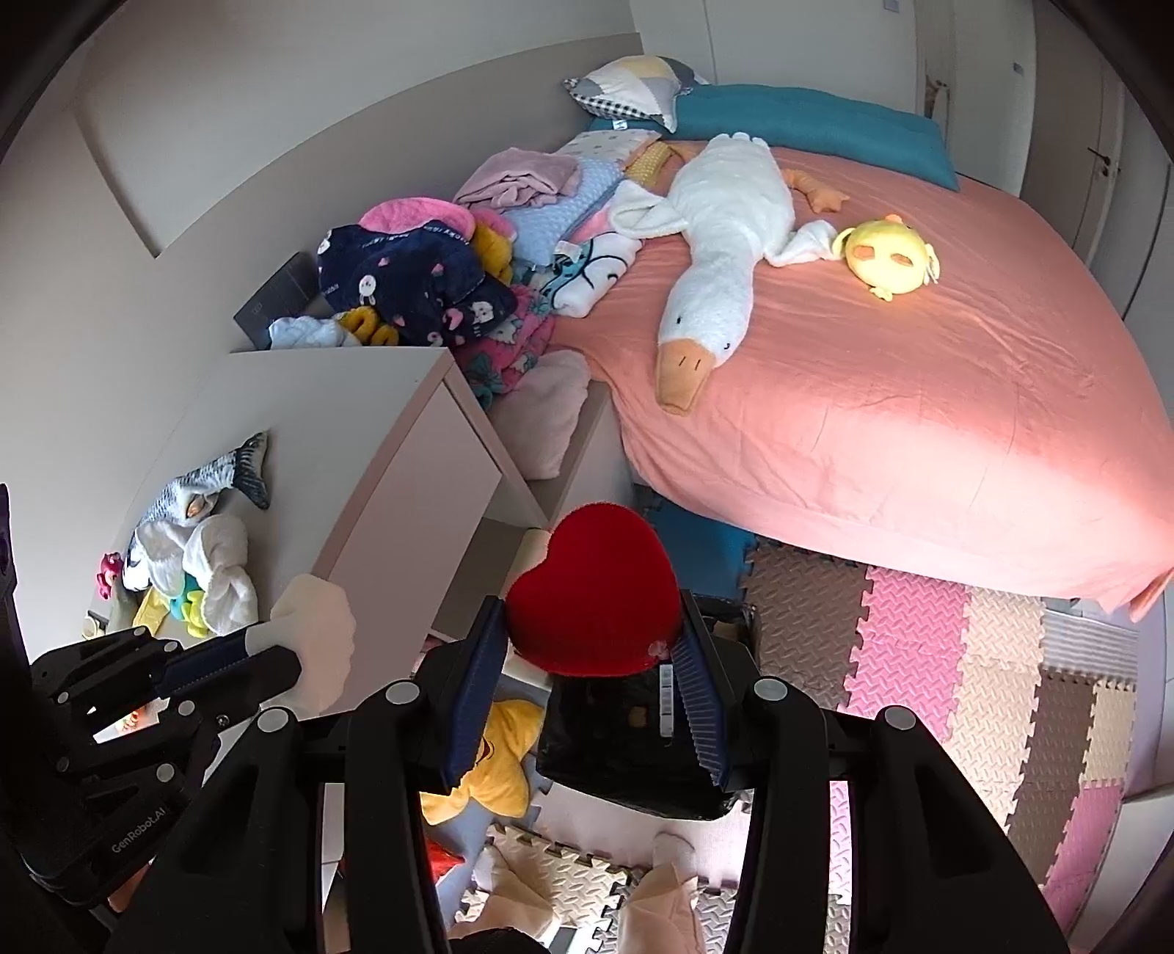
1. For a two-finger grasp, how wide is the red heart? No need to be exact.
4 cm
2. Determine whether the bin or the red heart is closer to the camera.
the red heart
